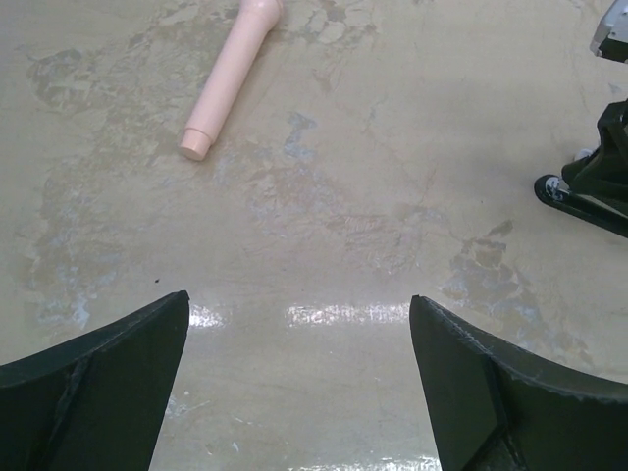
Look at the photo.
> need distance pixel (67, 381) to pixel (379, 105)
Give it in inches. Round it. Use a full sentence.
Pixel (67, 381) and pixel (379, 105) are 16 in apart.
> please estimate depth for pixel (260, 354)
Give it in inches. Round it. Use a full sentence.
In this image, the depth of pixel (260, 354) is roughly 13 in.
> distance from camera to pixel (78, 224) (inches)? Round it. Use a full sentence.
Pixel (78, 224) has a depth from the camera of 14 in.
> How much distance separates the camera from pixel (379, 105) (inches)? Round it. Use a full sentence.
In this image, the depth of pixel (379, 105) is roughly 17 in.
